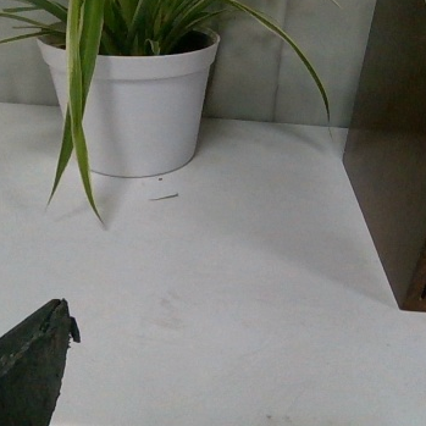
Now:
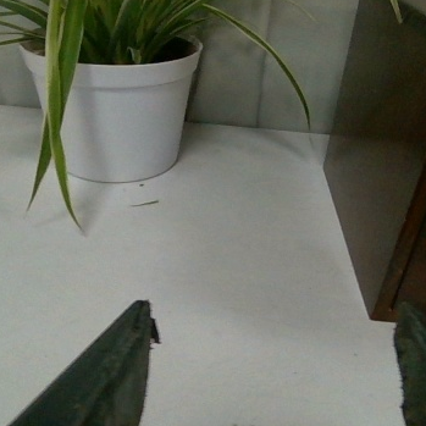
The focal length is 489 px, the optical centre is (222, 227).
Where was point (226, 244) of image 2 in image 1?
[249, 237]
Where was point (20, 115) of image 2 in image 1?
[35, 112]
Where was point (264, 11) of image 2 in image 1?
[281, 2]
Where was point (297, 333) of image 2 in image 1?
[326, 324]
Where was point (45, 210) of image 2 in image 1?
[66, 204]
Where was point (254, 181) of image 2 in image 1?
[273, 174]
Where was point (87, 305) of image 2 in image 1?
[111, 298]
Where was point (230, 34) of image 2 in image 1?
[246, 27]
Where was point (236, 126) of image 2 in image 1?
[252, 120]
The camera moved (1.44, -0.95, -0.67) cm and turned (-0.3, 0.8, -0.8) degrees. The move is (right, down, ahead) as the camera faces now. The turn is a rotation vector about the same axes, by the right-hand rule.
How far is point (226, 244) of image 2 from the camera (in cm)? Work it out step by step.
Same point in image 1: (249, 237)
Lens distortion: small
Corrected for the turn = (249, 237) rotated by (0.3, -0.8, 0.8) degrees = (242, 235)
Disparity in x = 242 − 226 = 16 px
Pixels from centre = 242 − 222 = 20 px
Depth = (focal length × move right − pixels from centre × move ahead) ÷ disparity = (489 × 1.44 − 20 × (-0.67)) ÷ 16 = (704.16 − (-13.4)) ÷ 16 = 717.56 ÷ 16 = 44.8 cm
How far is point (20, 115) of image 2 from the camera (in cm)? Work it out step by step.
Same point in image 1: (35, 112)
Lens distortion: small
Corrected for the turn = (35, 112) rotated by (0.3, -0.8, 0.8) degrees = (29, 106)
Disparity in x = 29 − 20 = 9 px, too small to triangulate
Depth ≈ 65.4 cm
